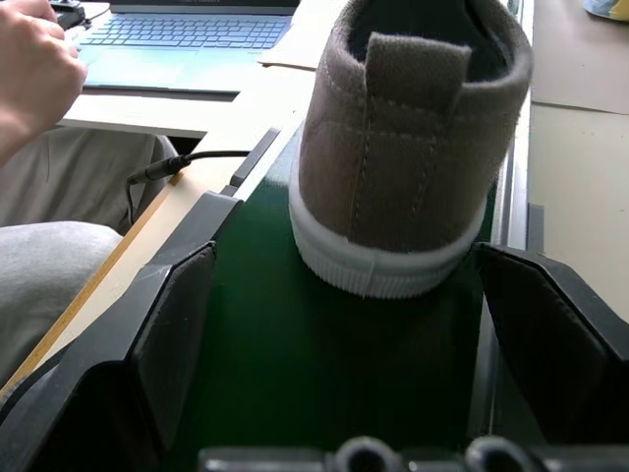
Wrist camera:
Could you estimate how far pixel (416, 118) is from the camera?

roughly 2.8 in

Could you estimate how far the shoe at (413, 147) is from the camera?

roughly 3.0 in

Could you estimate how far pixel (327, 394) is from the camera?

roughly 3.7 in

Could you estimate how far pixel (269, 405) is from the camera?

roughly 3.6 in

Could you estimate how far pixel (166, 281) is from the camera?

roughly 2.8 in

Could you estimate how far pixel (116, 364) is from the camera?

roughly 2.3 in

